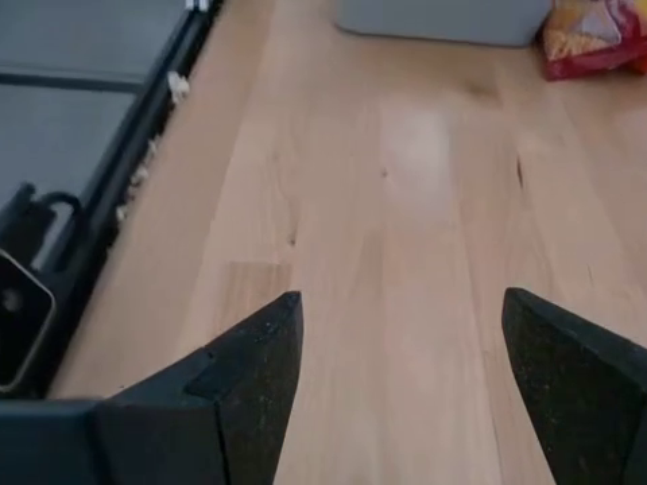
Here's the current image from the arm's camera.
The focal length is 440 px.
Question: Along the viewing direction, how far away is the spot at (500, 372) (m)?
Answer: 0.191 metres

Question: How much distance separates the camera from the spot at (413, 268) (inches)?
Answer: 8.9 inches

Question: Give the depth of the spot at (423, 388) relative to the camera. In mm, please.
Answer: 187 millimetres

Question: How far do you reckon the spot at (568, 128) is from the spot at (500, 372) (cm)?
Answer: 19.8 centimetres

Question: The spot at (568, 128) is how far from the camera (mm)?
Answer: 297 millimetres

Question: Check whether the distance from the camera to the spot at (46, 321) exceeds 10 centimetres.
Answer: yes

